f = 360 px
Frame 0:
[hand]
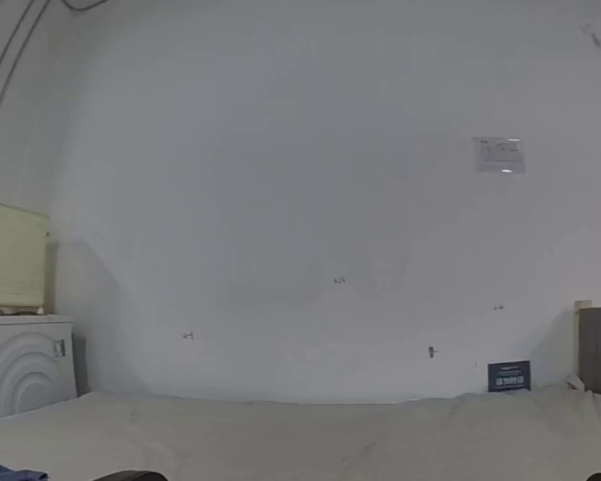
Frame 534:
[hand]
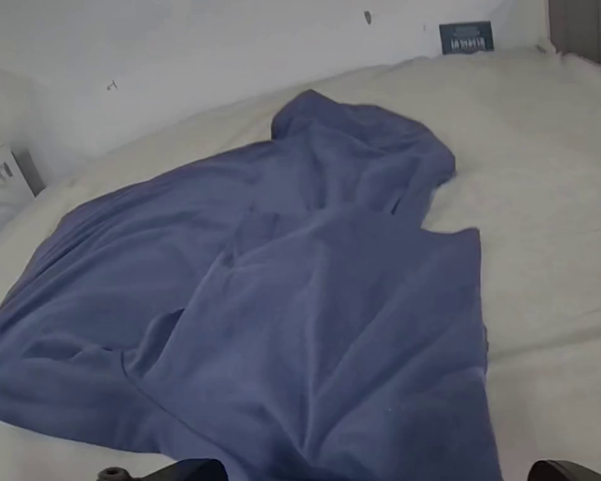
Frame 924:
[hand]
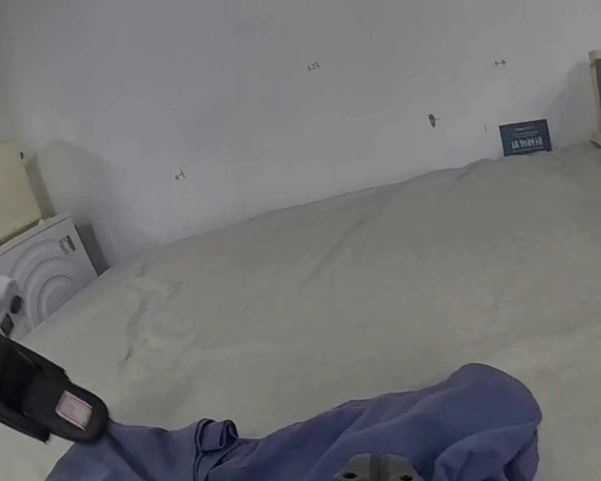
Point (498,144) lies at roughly 1.05 m from the camera.
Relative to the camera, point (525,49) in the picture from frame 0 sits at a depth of 1.36 m.
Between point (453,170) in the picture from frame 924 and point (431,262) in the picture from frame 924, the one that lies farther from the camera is point (453,170) in the picture from frame 924.
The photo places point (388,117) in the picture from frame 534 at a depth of 0.41 m.
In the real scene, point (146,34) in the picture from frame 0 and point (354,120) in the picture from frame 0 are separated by 1.52 m, point to point.
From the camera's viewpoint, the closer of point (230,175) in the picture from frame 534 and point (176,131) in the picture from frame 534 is point (230,175) in the picture from frame 534.
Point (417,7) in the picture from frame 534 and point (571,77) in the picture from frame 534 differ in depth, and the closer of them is point (571,77) in the picture from frame 534.
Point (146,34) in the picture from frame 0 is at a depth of 1.92 m.
